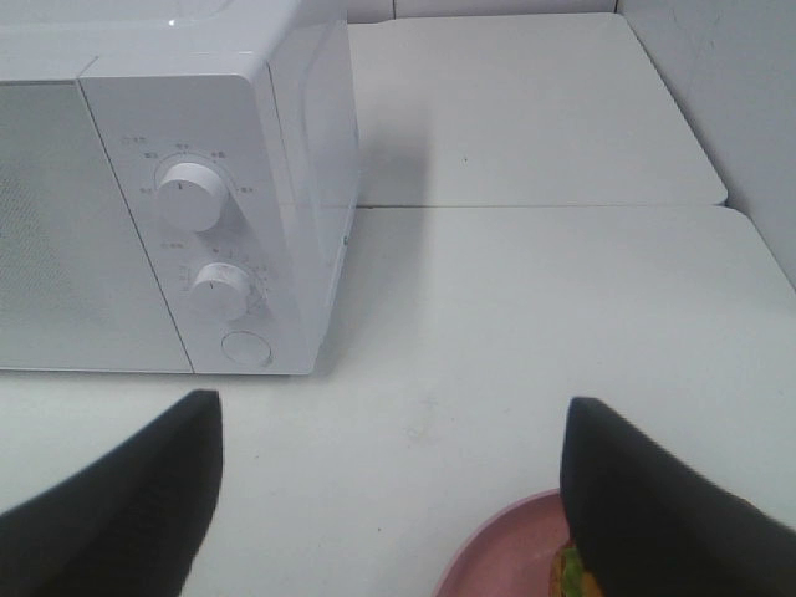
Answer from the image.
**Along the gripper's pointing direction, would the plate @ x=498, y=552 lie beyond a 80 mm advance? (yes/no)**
Yes.

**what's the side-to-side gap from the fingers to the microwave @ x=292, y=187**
62 mm left, approximately.

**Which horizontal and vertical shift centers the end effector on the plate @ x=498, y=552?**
Move the gripper 61 mm right and 207 mm down.

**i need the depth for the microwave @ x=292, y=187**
About 400 mm.

